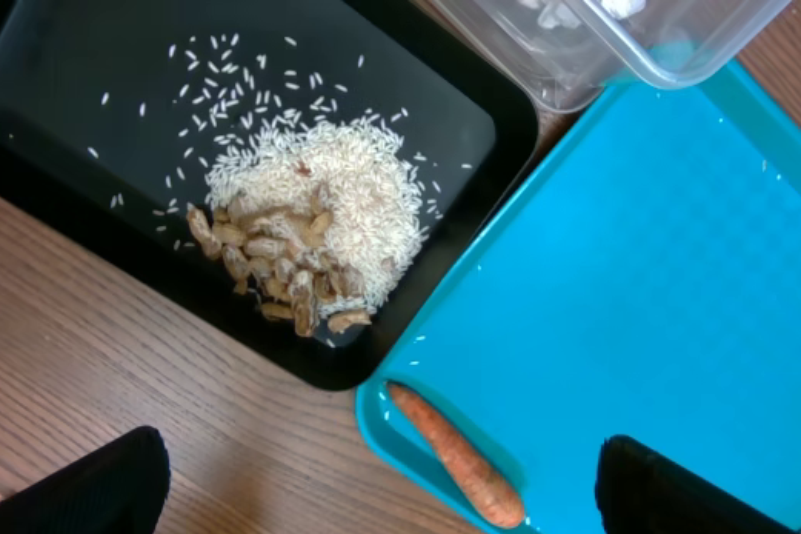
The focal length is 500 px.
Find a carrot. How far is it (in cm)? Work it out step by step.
Pixel: (491, 493)
Edges: (387, 388), (519, 524)
Span in the image = √((519 - 387)² + (524 - 388)²) = 190 px
Actual span ≈ 11.9 cm
Depth = focal length · actual span / span in the image = 500 · 11.9 / 190 = 31.3 cm
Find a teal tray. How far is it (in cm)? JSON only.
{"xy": [648, 313], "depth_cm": 31.4}
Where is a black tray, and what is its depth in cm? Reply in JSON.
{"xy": [8, 122], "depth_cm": 26.5}
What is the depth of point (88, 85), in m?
0.26
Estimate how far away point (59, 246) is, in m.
0.28
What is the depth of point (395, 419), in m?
0.32
